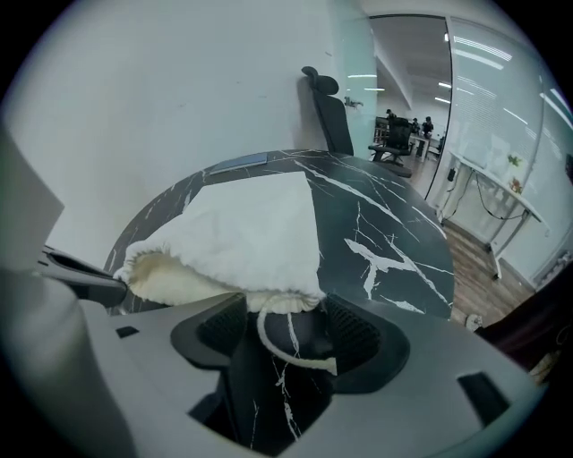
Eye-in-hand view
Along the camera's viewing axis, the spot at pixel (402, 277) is 11 cm out.
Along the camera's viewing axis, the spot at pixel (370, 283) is 11 cm out.
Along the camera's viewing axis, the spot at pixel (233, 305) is 7 cm out.
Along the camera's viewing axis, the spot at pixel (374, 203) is 21 cm out.
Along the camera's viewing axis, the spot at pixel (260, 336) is 9 cm out.
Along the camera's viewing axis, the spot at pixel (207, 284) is 11 cm out.
